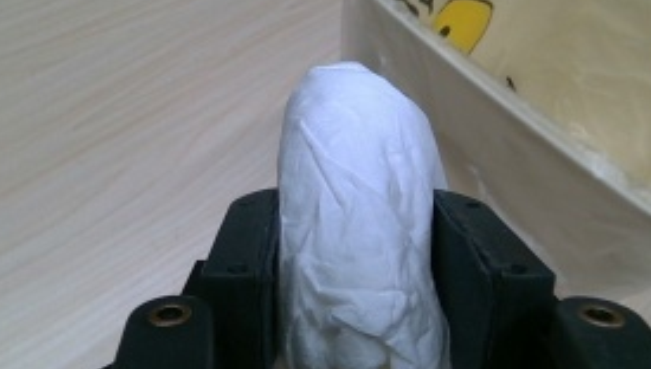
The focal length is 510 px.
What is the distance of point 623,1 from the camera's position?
0.866 feet

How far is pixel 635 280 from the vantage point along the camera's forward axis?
0.509 ft

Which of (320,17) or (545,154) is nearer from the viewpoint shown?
(545,154)

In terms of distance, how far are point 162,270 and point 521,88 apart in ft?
0.82

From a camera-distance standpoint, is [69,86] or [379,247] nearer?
[379,247]

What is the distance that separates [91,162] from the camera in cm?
30.7

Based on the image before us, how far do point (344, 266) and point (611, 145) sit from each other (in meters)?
0.27

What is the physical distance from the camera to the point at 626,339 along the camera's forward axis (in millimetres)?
66

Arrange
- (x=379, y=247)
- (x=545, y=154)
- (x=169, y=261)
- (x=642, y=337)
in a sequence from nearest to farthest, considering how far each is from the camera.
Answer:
(x=642, y=337) → (x=379, y=247) → (x=545, y=154) → (x=169, y=261)

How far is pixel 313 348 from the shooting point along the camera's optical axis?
8.7 cm

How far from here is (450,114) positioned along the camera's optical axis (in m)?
0.17

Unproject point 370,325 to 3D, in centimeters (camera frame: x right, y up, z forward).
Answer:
(0.7, -2.3, 8.4)

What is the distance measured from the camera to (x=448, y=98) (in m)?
0.17

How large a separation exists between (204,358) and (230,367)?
0.02 metres

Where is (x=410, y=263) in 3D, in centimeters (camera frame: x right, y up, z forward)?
(1.5, -1.4, 9.2)

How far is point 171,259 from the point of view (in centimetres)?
27.4

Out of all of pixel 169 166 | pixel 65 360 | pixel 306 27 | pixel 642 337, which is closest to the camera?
pixel 642 337

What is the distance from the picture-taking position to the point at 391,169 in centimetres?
9.8

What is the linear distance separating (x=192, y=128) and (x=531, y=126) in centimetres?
22.8

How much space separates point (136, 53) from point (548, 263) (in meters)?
0.30

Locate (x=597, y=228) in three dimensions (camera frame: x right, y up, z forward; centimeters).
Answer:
(7.8, -1.3, 14.9)

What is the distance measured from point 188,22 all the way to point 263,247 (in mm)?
337

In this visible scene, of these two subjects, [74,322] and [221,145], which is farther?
[221,145]
